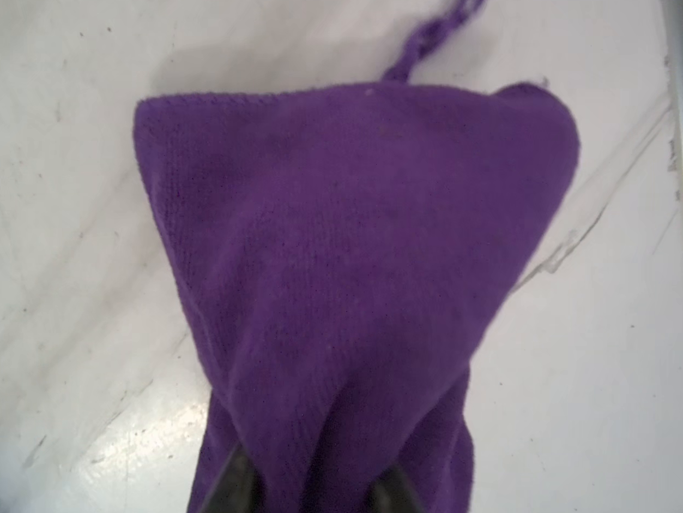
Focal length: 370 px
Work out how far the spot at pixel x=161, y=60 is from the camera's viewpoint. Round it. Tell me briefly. Approximately 11 cm.
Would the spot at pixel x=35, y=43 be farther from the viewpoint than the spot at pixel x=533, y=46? Nope.
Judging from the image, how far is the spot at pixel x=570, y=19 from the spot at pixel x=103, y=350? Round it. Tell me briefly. 20 cm
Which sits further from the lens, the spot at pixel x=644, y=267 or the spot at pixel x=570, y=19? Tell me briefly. The spot at pixel x=644, y=267, I'd say.
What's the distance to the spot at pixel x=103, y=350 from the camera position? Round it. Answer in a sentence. The spot at pixel x=103, y=350 sits about 12 cm away.
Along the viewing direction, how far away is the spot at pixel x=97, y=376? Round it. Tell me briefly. Looks like 13 cm.
